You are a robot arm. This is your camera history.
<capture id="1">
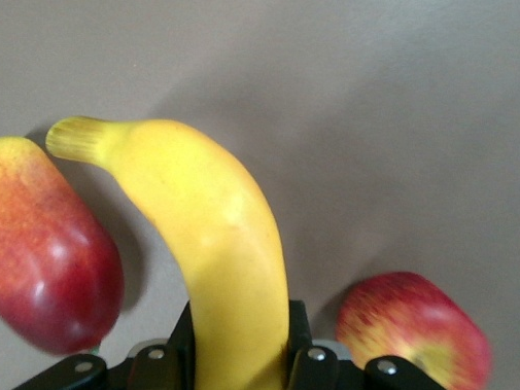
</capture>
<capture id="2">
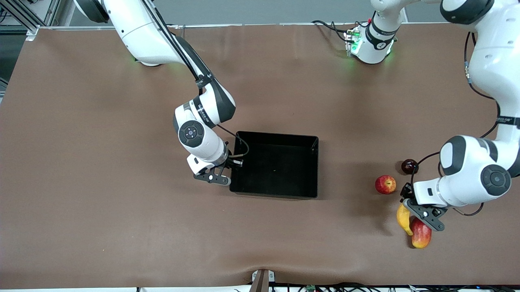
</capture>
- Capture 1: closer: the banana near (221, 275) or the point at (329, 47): banana near (221, 275)
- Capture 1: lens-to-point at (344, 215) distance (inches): 9.6
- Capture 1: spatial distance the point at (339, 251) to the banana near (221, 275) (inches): 5.2
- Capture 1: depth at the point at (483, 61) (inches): 9.2
